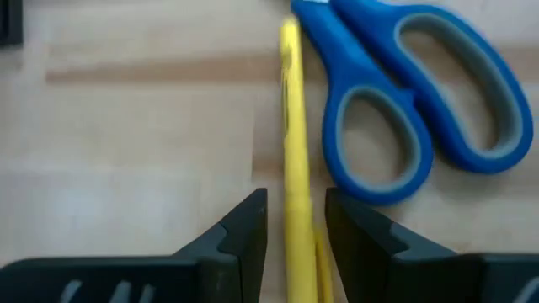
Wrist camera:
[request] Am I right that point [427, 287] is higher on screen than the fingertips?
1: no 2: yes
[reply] 1: no
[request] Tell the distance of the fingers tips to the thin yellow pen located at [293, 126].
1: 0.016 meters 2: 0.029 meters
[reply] 2: 0.029 meters
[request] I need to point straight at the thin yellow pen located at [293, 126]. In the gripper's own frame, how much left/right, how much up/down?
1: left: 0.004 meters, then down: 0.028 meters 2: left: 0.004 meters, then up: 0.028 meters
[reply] 2: left: 0.004 meters, then up: 0.028 meters
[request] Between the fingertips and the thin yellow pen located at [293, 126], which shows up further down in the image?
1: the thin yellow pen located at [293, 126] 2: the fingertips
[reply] 2: the fingertips
